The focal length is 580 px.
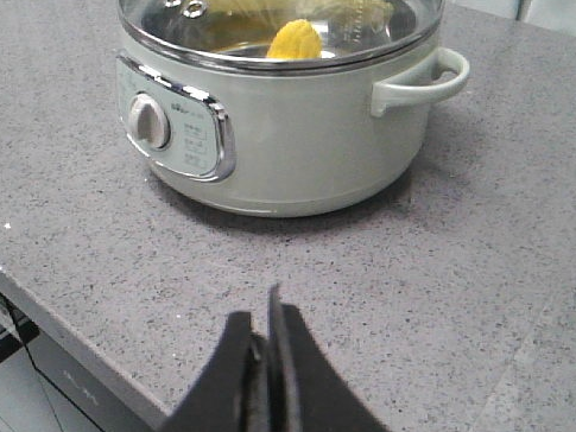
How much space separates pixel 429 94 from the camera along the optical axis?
0.359 metres

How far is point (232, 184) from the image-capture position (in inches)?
15.82

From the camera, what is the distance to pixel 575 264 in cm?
42.6

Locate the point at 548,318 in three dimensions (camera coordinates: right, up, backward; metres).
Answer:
(0.165, -0.065, -0.389)

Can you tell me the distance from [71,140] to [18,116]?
72 mm

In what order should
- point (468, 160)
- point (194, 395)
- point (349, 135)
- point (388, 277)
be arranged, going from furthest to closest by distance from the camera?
1. point (468, 160)
2. point (388, 277)
3. point (349, 135)
4. point (194, 395)

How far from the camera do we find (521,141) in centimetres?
53.8

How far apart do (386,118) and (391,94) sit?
0.028m

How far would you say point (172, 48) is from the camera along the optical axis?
1.174ft

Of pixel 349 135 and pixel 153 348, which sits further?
pixel 349 135

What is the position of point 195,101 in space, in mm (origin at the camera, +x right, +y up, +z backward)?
(-58, 72, -363)

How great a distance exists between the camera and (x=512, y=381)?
0.353 m

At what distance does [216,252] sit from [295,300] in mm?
70

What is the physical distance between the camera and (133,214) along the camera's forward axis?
450 mm

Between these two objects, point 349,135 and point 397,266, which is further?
point 397,266

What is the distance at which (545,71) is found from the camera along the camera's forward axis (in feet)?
2.086

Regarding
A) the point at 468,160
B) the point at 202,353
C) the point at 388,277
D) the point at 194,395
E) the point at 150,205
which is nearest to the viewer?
the point at 194,395

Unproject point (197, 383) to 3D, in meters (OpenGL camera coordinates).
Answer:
(-0.013, -0.025, -0.086)

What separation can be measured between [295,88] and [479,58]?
1.246 ft

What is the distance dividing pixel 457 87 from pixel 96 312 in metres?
0.271

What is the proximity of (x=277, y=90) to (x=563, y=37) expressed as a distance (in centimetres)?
49.4

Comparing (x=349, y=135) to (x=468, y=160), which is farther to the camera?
(x=468, y=160)

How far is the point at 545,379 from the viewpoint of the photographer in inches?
14.00
